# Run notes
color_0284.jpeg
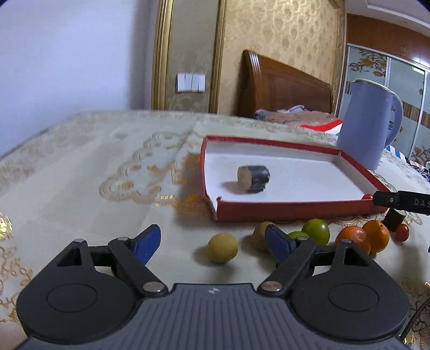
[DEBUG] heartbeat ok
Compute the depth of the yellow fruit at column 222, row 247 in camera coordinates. It's roughly 6.5 in from the lens.
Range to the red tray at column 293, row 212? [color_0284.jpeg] The camera is 8.5 in from the red tray at column 293, row 212.
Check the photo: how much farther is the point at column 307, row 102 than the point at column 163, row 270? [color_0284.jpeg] 62.0 in.
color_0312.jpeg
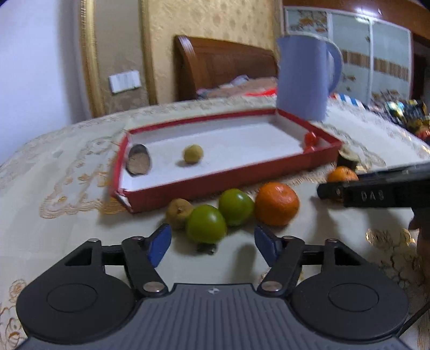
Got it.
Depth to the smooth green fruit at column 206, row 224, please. The camera is 6.1 in from the smooth green fruit at column 206, row 224.
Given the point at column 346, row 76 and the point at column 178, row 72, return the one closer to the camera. Closer: the point at column 178, row 72
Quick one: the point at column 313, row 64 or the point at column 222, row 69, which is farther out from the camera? That would be the point at column 222, row 69.
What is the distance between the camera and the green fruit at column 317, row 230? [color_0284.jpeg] I'd estimate 7.0 in.
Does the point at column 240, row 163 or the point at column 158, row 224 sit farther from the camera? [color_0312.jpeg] The point at column 240, row 163 is further away.
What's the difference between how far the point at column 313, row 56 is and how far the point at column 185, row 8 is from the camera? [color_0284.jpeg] The point at column 313, row 56 is 39.1 in farther back.
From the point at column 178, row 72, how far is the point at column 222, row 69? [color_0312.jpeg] Somewhere around 15.6 in.
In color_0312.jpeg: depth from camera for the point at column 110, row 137 That's 16.3 in.
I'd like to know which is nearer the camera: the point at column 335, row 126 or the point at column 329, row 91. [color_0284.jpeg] The point at column 335, row 126 is closest.
